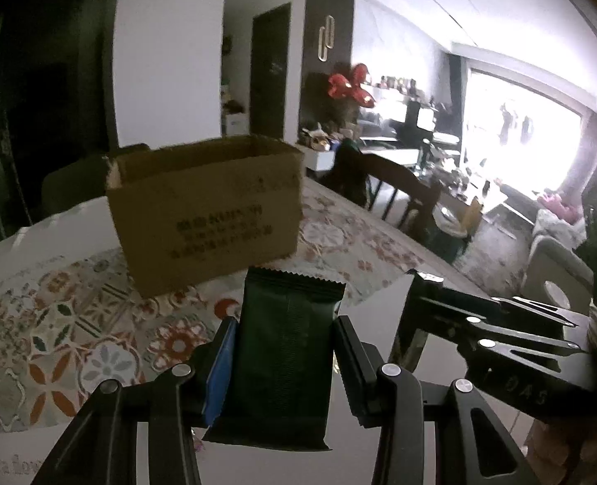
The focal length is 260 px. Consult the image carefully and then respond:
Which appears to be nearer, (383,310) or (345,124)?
(383,310)

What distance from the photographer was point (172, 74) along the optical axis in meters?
1.004

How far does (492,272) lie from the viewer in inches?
63.21

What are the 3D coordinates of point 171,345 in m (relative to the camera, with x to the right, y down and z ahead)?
(-0.134, 0.107, 0.228)

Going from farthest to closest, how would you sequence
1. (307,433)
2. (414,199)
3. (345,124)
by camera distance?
(345,124) → (414,199) → (307,433)

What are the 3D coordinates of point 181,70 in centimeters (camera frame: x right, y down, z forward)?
(-60.4, -92.7, 102.1)

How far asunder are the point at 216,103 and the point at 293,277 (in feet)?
4.792

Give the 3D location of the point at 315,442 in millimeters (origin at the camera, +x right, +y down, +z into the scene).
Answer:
(8, 80, 79)

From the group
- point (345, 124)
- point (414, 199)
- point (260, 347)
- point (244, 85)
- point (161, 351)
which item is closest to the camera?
point (260, 347)

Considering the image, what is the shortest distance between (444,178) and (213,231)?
2.118 meters

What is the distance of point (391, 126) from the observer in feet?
10.384

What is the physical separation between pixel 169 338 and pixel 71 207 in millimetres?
578

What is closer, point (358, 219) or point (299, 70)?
point (358, 219)

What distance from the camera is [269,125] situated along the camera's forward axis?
2.962 meters

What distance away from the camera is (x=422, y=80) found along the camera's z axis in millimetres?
3048

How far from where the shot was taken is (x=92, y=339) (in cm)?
20.9

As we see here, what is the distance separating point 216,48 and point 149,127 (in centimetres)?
58.1

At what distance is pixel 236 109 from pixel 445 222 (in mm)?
3140

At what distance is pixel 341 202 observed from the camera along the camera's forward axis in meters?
0.541

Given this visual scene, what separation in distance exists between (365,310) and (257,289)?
20.6 centimetres

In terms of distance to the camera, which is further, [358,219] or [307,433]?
[358,219]

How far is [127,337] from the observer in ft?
0.733

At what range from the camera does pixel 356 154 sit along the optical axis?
724 mm
